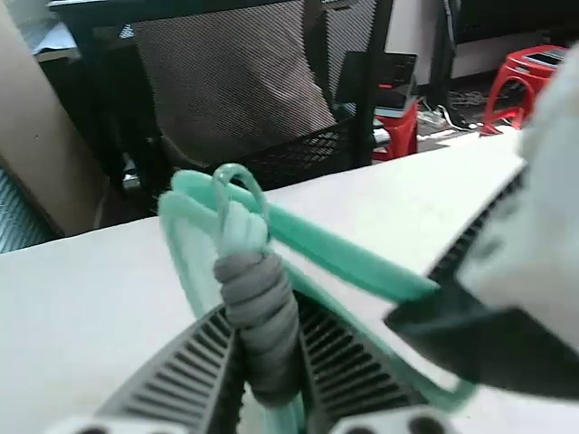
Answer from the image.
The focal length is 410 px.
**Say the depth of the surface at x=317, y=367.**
Roughly 0.096 m.

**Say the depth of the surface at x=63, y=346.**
Roughly 0.324 m.

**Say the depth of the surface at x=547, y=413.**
Roughly 0.264 m.

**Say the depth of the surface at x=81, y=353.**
Roughly 0.318 m.

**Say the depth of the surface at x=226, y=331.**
Roughly 0.108 m.

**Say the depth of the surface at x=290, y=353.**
Roughly 0.105 m.

